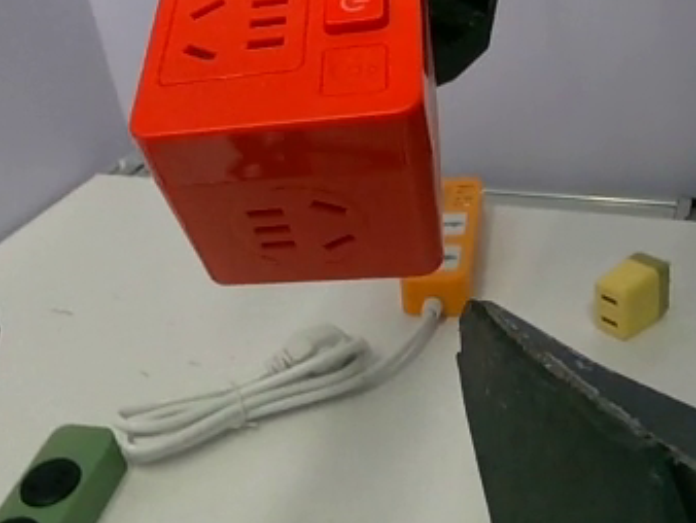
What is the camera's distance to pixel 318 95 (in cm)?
15.4

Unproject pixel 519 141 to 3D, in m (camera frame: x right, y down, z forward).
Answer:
(0.161, -0.115, 0.781)

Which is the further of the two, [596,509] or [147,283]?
[147,283]

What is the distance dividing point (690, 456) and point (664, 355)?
0.483m

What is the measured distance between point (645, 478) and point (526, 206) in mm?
686

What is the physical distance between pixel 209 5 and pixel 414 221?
0.066 meters

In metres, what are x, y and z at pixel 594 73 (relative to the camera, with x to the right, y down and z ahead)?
(0.212, -0.164, 0.718)

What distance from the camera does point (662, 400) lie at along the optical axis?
10.3cm

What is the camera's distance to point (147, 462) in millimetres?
503

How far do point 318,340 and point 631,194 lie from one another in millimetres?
382

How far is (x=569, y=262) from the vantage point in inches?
25.08

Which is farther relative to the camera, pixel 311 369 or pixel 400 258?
pixel 311 369

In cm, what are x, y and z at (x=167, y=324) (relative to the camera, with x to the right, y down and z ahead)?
(-14.5, 5.0, 63.9)

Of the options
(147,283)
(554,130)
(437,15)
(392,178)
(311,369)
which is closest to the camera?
(392,178)

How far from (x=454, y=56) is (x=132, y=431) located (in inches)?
12.91

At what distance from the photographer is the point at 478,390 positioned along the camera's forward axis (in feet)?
0.455

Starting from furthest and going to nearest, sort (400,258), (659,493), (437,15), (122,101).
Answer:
(122,101) → (437,15) → (400,258) → (659,493)

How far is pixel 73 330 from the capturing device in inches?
25.52

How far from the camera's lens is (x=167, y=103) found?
0.160 meters

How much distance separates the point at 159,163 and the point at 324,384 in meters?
0.378

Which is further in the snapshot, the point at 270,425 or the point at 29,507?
the point at 270,425

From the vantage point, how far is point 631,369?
52.9 centimetres

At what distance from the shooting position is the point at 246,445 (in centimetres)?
51.2
